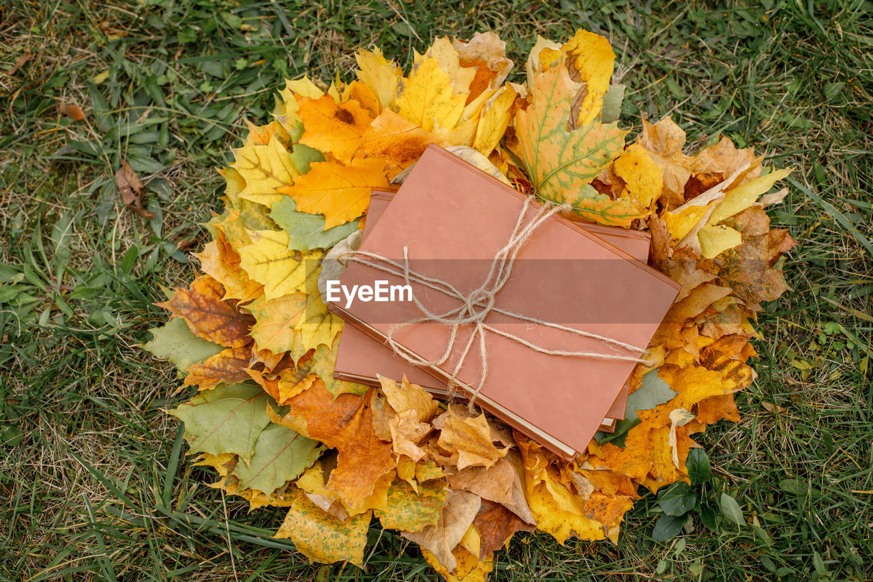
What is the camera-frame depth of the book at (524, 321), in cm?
87.0
